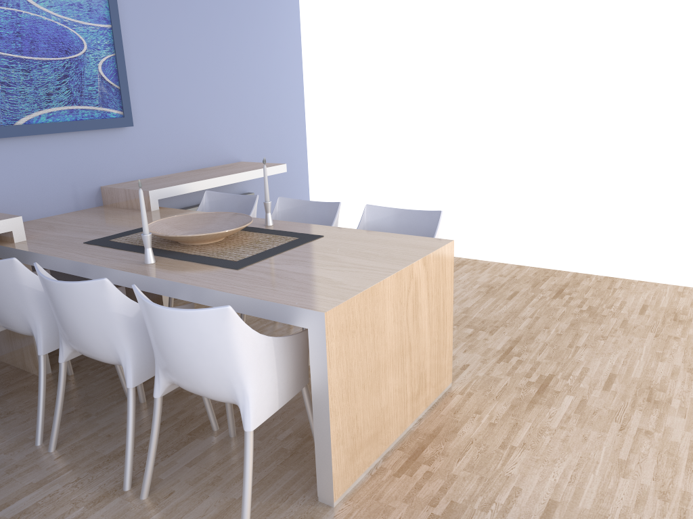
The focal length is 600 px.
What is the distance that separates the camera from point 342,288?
81.8 inches

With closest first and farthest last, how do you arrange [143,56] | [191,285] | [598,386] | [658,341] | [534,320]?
[191,285], [598,386], [658,341], [534,320], [143,56]

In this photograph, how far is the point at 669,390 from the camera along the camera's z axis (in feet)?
9.00

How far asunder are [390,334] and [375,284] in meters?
0.25

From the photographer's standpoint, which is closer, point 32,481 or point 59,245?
point 32,481

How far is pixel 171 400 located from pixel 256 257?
875mm

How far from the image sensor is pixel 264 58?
4.90m

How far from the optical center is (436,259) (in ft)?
8.29

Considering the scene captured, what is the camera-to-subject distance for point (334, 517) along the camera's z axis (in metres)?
2.02

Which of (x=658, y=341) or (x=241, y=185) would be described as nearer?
(x=658, y=341)

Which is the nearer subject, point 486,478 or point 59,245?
point 486,478

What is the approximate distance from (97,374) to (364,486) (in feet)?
5.47

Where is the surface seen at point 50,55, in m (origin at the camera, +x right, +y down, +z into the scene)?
(-1.65, -1.14, 3.34)

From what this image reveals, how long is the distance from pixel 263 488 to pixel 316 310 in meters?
0.76

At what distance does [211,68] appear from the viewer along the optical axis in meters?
4.43

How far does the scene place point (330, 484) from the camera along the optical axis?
2.04 meters

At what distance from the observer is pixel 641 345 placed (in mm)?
3213

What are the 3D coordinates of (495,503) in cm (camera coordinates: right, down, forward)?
(51, 84, 205)

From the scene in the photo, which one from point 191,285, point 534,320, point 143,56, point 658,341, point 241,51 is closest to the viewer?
point 191,285

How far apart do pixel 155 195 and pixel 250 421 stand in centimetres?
210

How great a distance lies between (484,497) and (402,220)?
4.81 feet

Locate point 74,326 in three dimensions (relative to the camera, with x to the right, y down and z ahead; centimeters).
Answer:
(-99, 25, 218)

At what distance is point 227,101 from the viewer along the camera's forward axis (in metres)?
4.61
